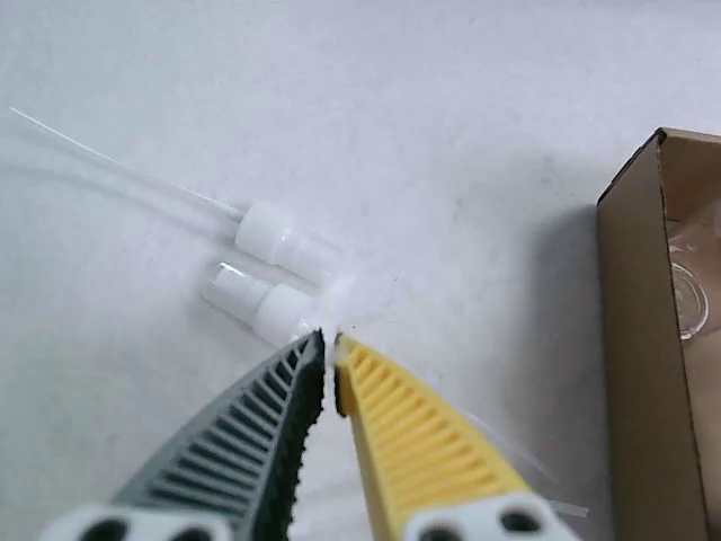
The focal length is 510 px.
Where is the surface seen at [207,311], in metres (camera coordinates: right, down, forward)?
(-0.065, 0.015, 0.216)

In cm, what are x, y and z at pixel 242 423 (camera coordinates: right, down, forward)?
(-2.4, 2.9, 10.2)

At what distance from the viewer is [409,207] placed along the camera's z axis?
24.3 cm

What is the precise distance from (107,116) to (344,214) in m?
0.138

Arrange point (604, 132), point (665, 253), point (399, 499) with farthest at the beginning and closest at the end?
point (604, 132) → point (665, 253) → point (399, 499)

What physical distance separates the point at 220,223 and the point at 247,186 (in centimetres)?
2.4

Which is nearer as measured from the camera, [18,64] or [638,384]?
[638,384]

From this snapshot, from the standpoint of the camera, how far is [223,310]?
0.710ft

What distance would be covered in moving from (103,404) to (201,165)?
120 mm

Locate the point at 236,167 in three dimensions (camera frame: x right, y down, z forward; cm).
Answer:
(-6.2, -5.4, 25.3)

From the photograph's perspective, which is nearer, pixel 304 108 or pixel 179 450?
pixel 179 450

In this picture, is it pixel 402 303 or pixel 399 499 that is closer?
pixel 399 499

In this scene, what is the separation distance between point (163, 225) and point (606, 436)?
209 millimetres

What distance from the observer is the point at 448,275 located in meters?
0.227

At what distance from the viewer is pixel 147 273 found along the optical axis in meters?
0.224

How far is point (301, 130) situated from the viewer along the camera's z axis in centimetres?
26.5

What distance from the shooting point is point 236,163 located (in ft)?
0.832

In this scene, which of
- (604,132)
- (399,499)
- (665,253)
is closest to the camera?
(399,499)

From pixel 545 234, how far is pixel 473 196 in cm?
3.8

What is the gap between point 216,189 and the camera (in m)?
0.246

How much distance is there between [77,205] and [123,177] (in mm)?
25

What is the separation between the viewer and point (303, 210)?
0.241 m

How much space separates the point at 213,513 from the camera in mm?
79
